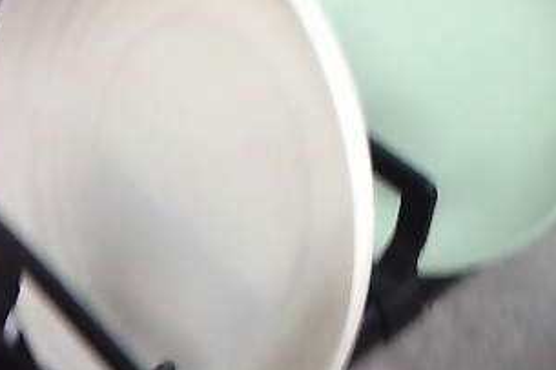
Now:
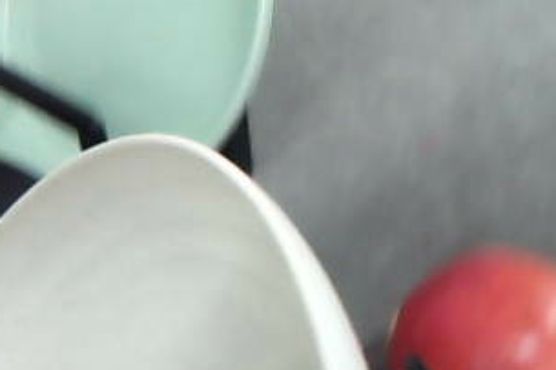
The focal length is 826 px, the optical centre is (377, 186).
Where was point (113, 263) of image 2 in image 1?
out of view
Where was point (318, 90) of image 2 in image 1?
out of view
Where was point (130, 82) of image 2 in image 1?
[429, 134]
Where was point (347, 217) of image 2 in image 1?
out of view
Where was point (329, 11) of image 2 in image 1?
out of view
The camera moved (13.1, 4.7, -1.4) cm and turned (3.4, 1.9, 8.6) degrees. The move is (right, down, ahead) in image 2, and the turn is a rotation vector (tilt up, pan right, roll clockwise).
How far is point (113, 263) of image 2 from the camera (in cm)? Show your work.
Match in image 1: out of view, so can't triangulate
Depth by eye ≈ 18.1 cm
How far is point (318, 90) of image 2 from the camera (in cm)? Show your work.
Match in image 1: out of view, so can't triangulate
Depth by eye ≈ 50.5 cm
